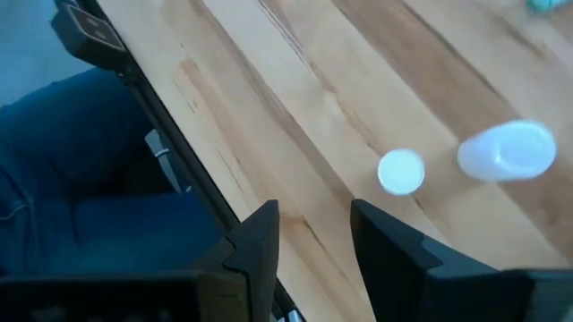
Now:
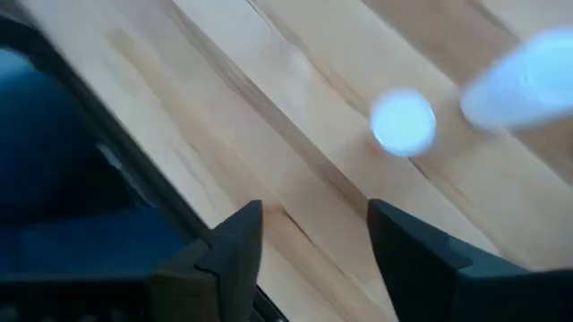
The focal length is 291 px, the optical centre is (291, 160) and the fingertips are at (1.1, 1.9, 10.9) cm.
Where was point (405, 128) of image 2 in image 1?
[400, 175]
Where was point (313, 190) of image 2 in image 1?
[330, 207]
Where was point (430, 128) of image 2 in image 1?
[420, 178]
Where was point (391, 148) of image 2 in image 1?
[388, 188]
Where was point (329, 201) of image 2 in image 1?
[342, 218]
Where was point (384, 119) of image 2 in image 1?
[386, 166]
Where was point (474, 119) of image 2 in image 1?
[467, 169]
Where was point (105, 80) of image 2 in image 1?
[173, 97]
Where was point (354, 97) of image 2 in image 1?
[373, 140]
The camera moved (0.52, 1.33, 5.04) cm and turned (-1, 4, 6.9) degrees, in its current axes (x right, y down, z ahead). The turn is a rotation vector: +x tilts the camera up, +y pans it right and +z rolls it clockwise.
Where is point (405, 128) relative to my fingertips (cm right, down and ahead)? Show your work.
Match in image 1: (400, 175)
Lens distortion: small
Corrected for the turn = (400, 175) rotated by (1, -4, -6.9) degrees = (378, 158)
Parallax in y = 158 − 128 = 30 px
Pixels from centre = 158 − 160 = -2 px
Depth = (focal length × move down − pixels from centre × move ahead) ÷ parallax = (291 × 1.33 − (-2) × 5.04) ÷ 30 = (387.03 − (-10.08)) ÷ 30 = 397.11 ÷ 30 = 13.2 cm
Right of the camera = (x − centre x) × depth ÷ focal length = (405 − 291) × 13.2 ÷ 291 = 5.2 cm
Down from the camera = (y − centre y) × depth ÷ focal length = (128 − 160) × 13.2 ÷ 291 = -1.5 cm
From the fingertips = (right, down, depth) − fingertips = (5.2, -1.5, 13.2) − (1.1, 1.9, 10.9) = (4.1, -3.4, 2.3) cm
Between the fingers? no
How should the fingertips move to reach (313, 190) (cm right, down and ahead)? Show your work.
Match in image 1: (330, 207)
Lens distortion: small
Corrected for the turn = (330, 207) rotated by (1, -4, -6.9) degrees = (314, 198)
Parallax in y = 198 − 190 = 8 px, too small to triangulate
Estimated depth ≈ 19.6 cm
Right of the camera = (x − centre x) × depth ÷ focal length = (313 − 291) × 19.6 ÷ 291 = 1.5 cm
Down from the camera = (y − centre y) × depth ÷ focal length = (190 − 160) × 19.6 ÷ 291 = 2.0 cm
From the fingertips = (right, down, depth) − fingertips = (1.5, 2.0, 19.6) − (1.1, 1.9, 10.9) = (0.4, 0.1, 8.7) cm
Between the fingers? no
